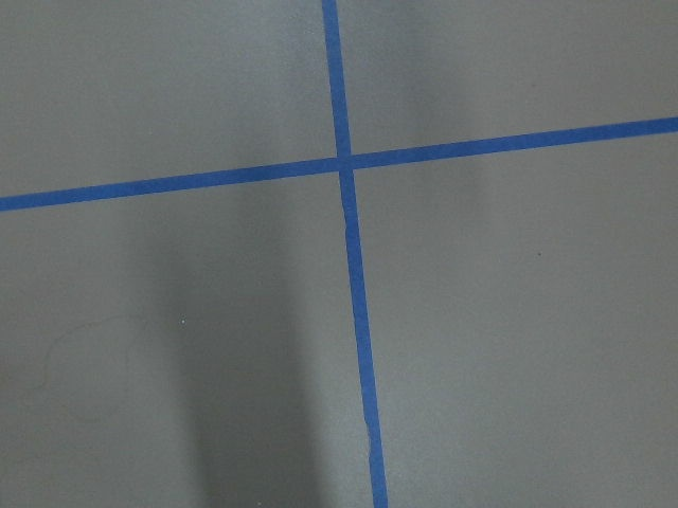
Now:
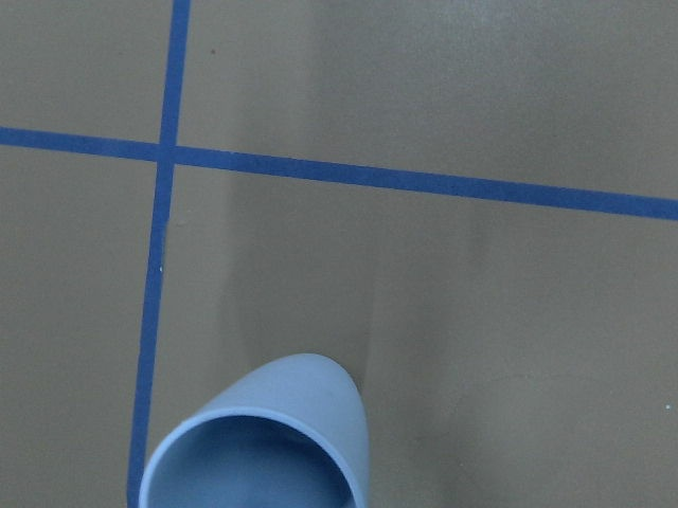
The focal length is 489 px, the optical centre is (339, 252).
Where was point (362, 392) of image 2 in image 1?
out of view
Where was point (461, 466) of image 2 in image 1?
[62, 405]
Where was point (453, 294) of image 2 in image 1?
[24, 280]
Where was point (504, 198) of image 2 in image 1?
[39, 204]
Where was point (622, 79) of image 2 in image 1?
[92, 107]
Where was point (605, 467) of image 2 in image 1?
[159, 377]
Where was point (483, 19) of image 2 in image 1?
out of view
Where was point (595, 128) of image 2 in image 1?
[84, 143]
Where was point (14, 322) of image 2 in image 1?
out of view
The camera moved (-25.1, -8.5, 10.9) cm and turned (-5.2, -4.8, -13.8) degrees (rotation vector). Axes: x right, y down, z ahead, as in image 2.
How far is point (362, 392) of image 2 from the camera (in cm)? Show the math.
Same point in image 1: out of view, so can't triangulate
Depth ≈ 26.6 cm
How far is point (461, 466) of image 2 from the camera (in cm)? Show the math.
Same point in image 1: (62, 405)
Lens distortion: small
Corrected for the turn = (62, 405) rotated by (5.2, 4.8, 13.8) degrees = (97, 292)
Disparity in x = 97 - 461 = -364 px
Pixels from centre = 97 - 339 = -242 px
Depth = (focal length × move right - pixels from centre × move ahead) / disparity = (489 × (-25.1) - (-242) × 10.9) / (-364) = (-12273.9 - (-2637.8)) / (-364) = -9636.1 / (-364) = 26.5 cm
